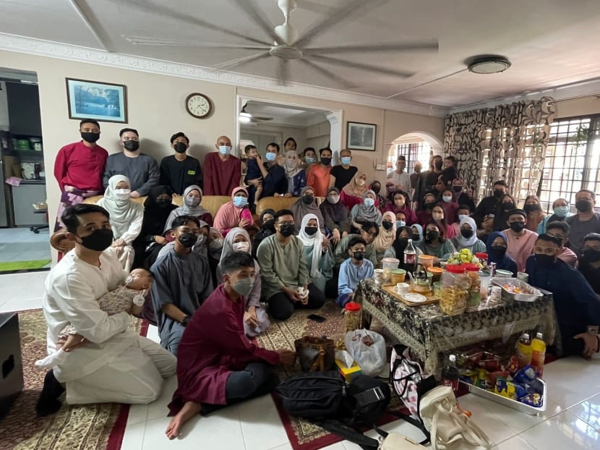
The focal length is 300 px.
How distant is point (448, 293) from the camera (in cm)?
179

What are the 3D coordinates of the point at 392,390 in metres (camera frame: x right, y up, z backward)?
(0.57, -1.02, -1.88)

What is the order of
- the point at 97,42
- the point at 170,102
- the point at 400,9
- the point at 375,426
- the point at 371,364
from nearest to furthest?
the point at 375,426
the point at 371,364
the point at 400,9
the point at 97,42
the point at 170,102

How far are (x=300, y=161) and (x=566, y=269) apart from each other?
3.86 meters

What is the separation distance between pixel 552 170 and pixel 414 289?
484cm

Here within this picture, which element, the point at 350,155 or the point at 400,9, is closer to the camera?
the point at 400,9

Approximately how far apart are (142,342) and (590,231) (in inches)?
190

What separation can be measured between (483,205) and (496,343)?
3.27 m

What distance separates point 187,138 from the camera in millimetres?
4234

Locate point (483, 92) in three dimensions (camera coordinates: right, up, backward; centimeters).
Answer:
(310, 224, -513)

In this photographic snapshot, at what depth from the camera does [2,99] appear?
259 inches

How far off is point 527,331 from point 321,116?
6.97m

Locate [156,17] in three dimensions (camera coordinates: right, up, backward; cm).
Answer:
(-136, 196, -288)

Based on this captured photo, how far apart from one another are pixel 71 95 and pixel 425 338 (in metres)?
4.77

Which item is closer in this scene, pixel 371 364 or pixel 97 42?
pixel 371 364

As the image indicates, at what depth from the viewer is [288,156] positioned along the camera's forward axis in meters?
4.91

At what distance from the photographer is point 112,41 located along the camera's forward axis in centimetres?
353

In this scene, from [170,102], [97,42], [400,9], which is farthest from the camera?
[170,102]

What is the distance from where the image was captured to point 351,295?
290 centimetres

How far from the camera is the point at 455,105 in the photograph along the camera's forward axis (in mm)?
6156

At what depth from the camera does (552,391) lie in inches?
74.5

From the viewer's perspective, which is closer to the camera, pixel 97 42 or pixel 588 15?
pixel 588 15

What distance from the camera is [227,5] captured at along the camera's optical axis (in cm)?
263
